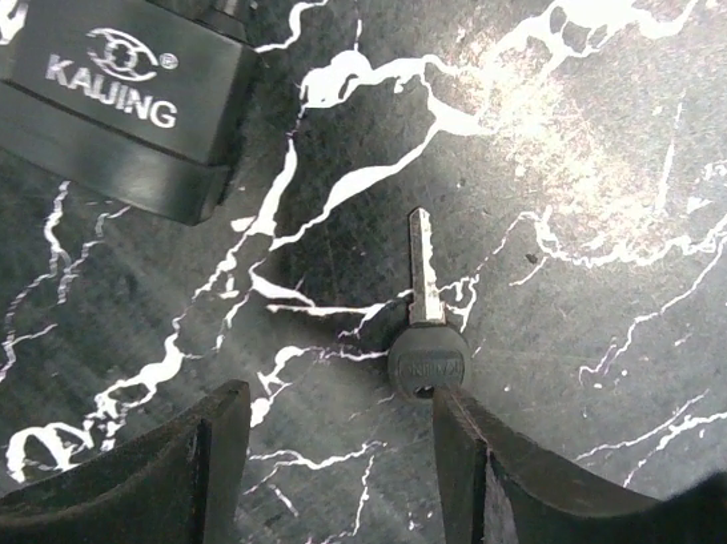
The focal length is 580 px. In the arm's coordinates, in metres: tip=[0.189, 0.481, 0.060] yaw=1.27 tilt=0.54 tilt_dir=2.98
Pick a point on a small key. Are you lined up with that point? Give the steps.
Small key: pixel (428, 358)
Spot straight below the gripper: (352, 337)
Error right in the picture ~ 0.024 m
Error up in the picture ~ -0.006 m
Picture right, in the arm's axes = (cos(yaw), sin(yaw)) = (cos(1.27), sin(1.27)) = (0.296, 0.955)
Picture up, in the arm's axes = (-sin(yaw), cos(yaw)) = (-0.955, 0.296)
Move = error right * picture right + error up * picture up = 0.024 * (0.296, 0.955) + (-0.006) * (-0.955, 0.296) = (0.013, 0.021) m
New position = tip + move = (0.189, 0.481) + (0.013, 0.021) = (0.202, 0.502) m
Length of the move = sqrt(0.013**2 + 0.021**2) = 0.025 m
Lined up (within 0.02 m)? 0.025 >= 0.02, so no
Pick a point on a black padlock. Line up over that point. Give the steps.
Black padlock: pixel (121, 92)
Spot straight below the gripper: (352, 337)
Error right in the picture ~ -0.052 m
Error up in the picture ~ 0.073 m
Picture right, in the arm's axes = (cos(yaw), sin(yaw)) = (cos(1.27), sin(1.27)) = (0.296, 0.955)
Picture up, in the arm's axes = (-sin(yaw), cos(yaw)) = (-0.955, 0.296)
Move = error right * picture right + error up * picture up = -0.052 * (0.296, 0.955) + 0.073 * (-0.955, 0.296) = (-0.085, -0.028) m
New position = tip + move = (0.189, 0.481) + (-0.085, -0.028) = (0.104, 0.453) m
Length of the move = sqrt((-0.085)**2 + (-0.028)**2) = 0.089 m
Lined up already (within 0.02 m)? 0.089 >= 0.02, so no
